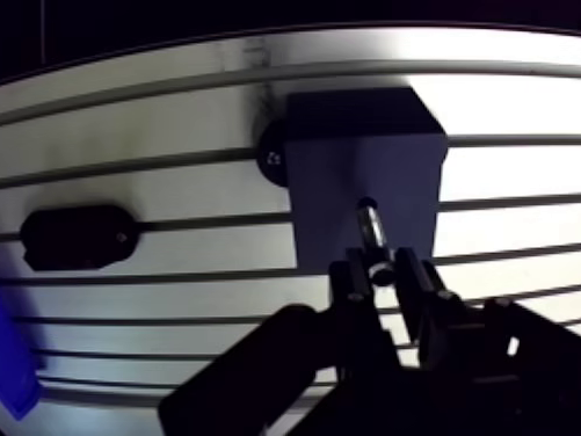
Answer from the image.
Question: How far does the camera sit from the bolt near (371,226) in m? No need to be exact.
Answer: 0.19

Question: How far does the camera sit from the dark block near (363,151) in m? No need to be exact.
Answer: 0.20

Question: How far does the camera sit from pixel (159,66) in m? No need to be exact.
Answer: 0.25

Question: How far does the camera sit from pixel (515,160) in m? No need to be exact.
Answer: 0.28

